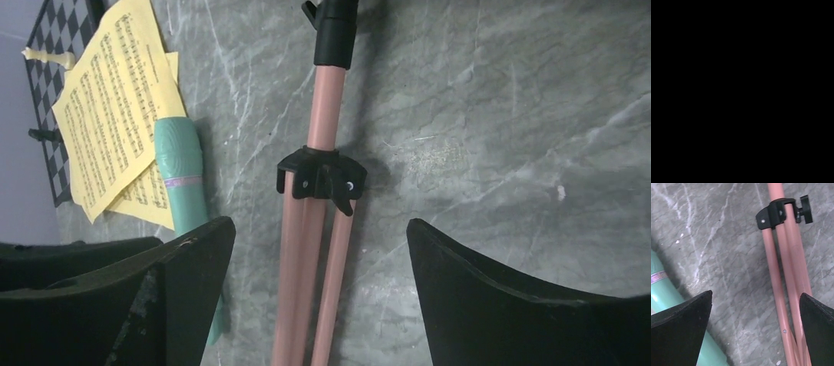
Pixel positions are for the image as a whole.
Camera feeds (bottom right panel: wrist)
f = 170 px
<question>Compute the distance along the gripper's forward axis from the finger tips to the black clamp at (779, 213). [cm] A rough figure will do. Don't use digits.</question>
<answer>Ten centimetres</answer>
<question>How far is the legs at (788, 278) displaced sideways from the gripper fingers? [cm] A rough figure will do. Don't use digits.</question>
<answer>Four centimetres to the right</answer>
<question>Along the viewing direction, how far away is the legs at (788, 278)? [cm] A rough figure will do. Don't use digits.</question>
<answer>Twenty-one centimetres</answer>
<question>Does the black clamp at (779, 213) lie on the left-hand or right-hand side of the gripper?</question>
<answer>Right</answer>
